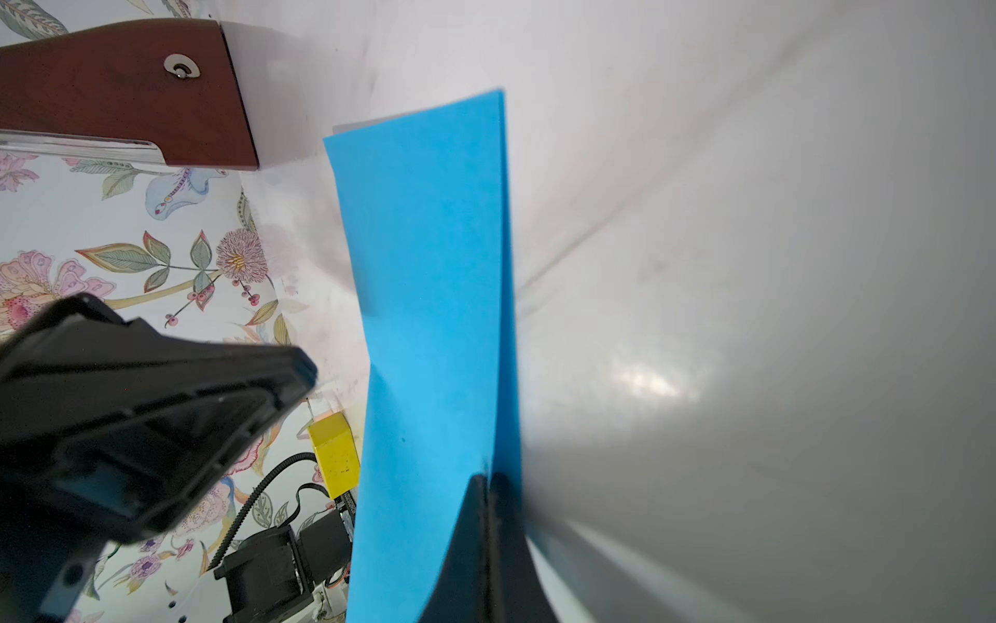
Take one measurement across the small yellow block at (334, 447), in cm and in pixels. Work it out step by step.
Actual span ≈ 6.4 cm
Edge pixels: (325, 417), (348, 490)
Span in pixels = √((348 − 325)² + (490 − 417)²) = 77 px
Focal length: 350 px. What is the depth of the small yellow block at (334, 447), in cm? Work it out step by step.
Distance = focal length × actual span ÷ span in pixels = 350 × 6.4 ÷ 77 = 29.1 cm
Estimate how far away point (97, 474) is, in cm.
11.1
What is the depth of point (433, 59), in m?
0.067
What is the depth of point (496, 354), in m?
0.077
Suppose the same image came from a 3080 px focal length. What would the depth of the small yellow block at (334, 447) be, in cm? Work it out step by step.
Distance = focal length × actual span ÷ span in pixels = 3080 × 6.4 ÷ 77 = 256.0 cm
